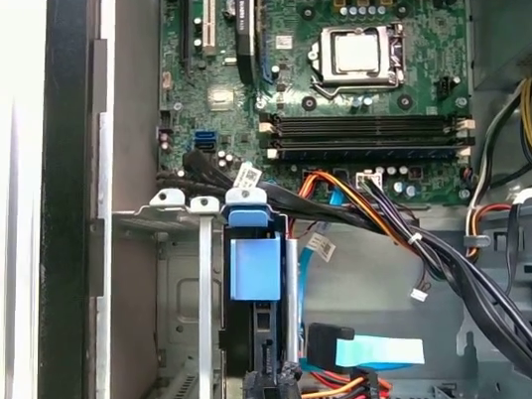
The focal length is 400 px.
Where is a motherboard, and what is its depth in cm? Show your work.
Position in the image: (346, 84)
Endpoints: (161, 99), (468, 99)
Size in pixels = 468 − 161 = 307 px
Actual size ≈ 24.1 cm
Depth = focal length × actual size / size in pixels = 400 × 24.1 / 307 = 31.4 cm
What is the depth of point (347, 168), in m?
0.299
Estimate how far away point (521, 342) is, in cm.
19.2
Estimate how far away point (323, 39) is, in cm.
30.9
